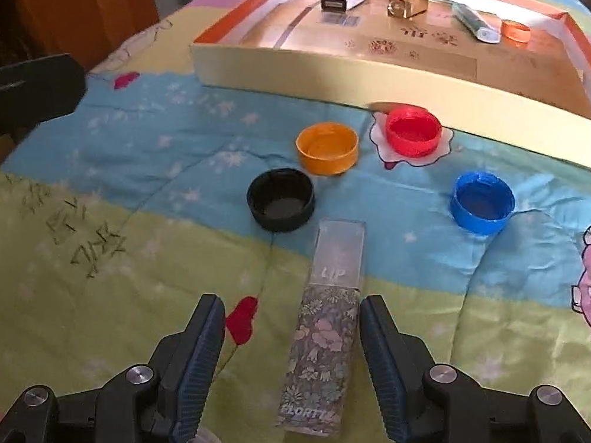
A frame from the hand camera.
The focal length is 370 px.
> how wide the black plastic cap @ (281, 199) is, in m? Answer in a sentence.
Side to side, the width of the black plastic cap @ (281, 199) is about 0.030 metres.
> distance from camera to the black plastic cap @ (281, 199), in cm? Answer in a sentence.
In camera coordinates, the black plastic cap @ (281, 199) has a depth of 16.6 centimetres.
